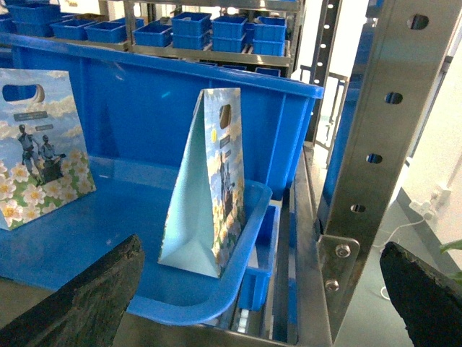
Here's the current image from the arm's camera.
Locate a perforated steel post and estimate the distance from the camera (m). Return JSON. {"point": [375, 144], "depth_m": 0.233}
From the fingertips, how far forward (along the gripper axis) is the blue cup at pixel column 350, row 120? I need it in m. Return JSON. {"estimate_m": null}
